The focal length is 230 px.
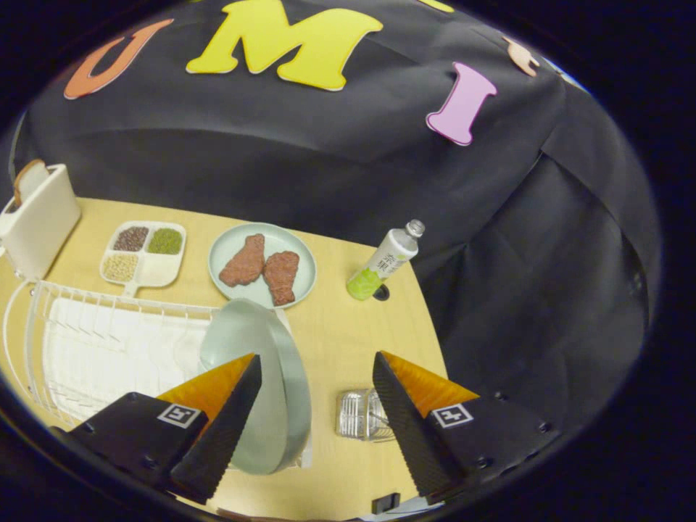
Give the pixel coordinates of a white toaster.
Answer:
(38, 217)

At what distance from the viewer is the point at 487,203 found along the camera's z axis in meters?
0.707

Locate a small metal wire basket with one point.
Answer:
(359, 415)

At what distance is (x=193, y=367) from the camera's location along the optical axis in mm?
247

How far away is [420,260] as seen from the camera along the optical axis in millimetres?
903

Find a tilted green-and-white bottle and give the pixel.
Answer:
(385, 261)

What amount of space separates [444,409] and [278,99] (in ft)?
1.824

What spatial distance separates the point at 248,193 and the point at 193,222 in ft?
0.527

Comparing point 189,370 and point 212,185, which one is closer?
point 189,370

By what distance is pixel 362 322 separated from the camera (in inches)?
17.97

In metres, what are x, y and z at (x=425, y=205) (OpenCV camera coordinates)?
(0.244, -0.197, 0.684)

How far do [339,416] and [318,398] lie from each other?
0.173ft

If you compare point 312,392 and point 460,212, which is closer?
point 312,392

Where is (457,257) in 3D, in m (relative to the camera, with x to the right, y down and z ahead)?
(0.461, -0.018, 0.901)

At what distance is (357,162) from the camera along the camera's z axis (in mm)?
527

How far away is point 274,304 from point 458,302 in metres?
0.769

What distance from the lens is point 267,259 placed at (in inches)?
17.22

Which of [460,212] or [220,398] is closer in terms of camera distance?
[220,398]

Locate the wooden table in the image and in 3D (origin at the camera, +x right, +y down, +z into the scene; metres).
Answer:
(349, 333), at (0.006, 0.158, 0.425)

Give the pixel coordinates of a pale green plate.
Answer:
[276,376]

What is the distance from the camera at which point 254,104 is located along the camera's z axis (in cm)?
34.0

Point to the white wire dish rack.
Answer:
(88,341)

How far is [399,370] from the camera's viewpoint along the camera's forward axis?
119mm
